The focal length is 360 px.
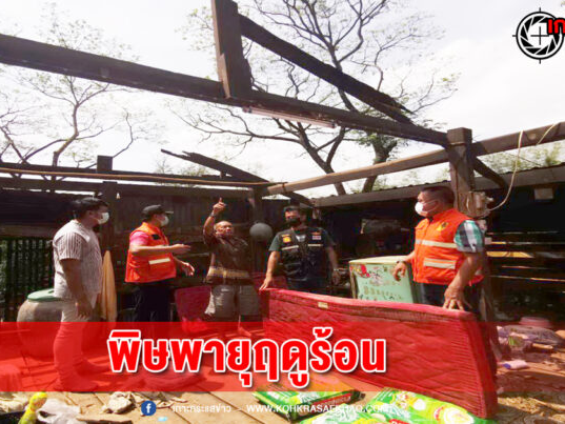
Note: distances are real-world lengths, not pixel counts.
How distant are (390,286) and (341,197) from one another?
3229 mm

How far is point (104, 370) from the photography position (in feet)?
13.2

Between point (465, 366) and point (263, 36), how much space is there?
3251 mm

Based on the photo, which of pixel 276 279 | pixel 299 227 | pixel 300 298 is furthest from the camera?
pixel 276 279

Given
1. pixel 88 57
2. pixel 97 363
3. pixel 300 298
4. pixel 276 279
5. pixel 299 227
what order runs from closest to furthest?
pixel 88 57 < pixel 300 298 < pixel 97 363 < pixel 299 227 < pixel 276 279

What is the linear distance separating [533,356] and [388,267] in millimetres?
2051

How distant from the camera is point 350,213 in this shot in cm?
969

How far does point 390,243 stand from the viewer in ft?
31.7

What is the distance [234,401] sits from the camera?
10.8 ft

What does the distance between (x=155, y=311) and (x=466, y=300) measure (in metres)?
3.25

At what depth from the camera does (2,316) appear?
7.05 meters

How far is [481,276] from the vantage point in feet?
11.5

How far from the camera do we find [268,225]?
776cm

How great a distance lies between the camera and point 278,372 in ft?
11.4

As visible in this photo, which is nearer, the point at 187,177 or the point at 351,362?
the point at 351,362

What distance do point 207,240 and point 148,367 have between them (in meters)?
1.83

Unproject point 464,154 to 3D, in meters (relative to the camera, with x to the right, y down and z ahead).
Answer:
(2.09, -0.67, 4.32)

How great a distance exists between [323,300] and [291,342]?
26.1 inches

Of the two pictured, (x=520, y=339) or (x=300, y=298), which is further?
(x=520, y=339)

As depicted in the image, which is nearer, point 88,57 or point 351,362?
point 88,57

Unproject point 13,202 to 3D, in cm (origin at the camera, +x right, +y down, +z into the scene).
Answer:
(-411, -14, 520)

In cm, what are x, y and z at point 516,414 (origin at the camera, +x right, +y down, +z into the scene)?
(188, 163, 305)

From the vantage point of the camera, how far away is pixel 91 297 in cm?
361
